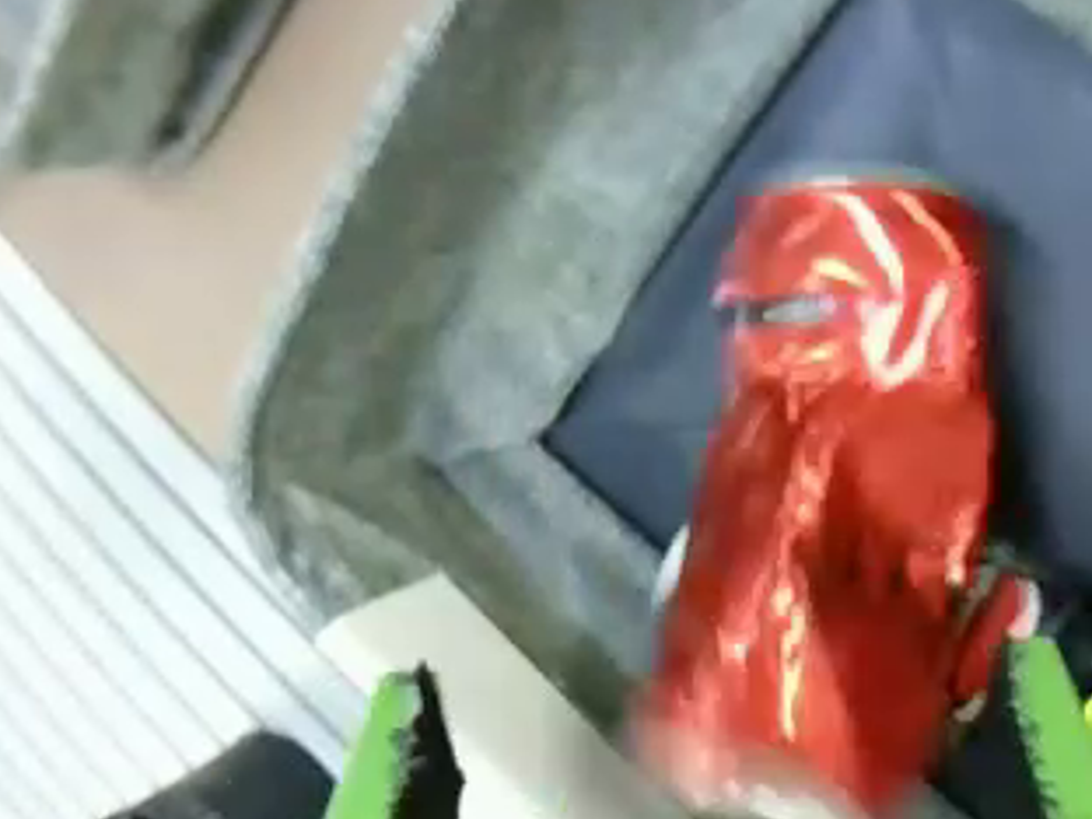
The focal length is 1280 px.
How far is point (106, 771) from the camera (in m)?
0.646
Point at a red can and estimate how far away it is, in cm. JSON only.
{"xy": [827, 495], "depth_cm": 23.2}
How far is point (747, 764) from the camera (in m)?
0.228
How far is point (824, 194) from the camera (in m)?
0.251
